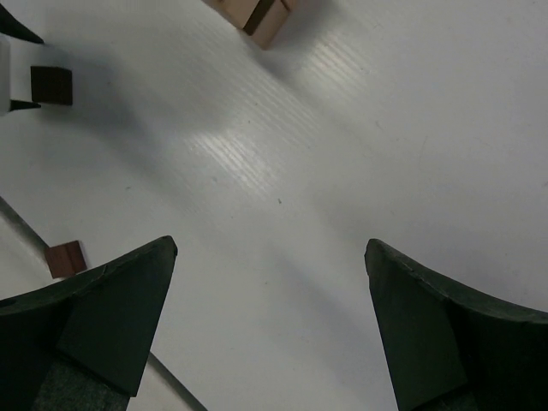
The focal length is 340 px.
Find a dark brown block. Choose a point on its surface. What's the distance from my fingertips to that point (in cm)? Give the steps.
Where the fingertips would meet: pixel (268, 245), depth ≈ 14.9 cm
Dark brown block: pixel (65, 260), depth ≈ 30.8 cm
Ahead = object depth - fingertip depth = 30.8 - 14.9 = 15.9 cm
Right of the fingertips ≈ -19.4 cm
Down from the fingertips ≈ 3.4 cm
Distance = √(ahead² + right² + down²) = √(15.9² + (-19.4)² + 3.4²) = 25.3 cm
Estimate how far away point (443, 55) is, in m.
0.216
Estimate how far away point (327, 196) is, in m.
0.249
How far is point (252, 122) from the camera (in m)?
0.255
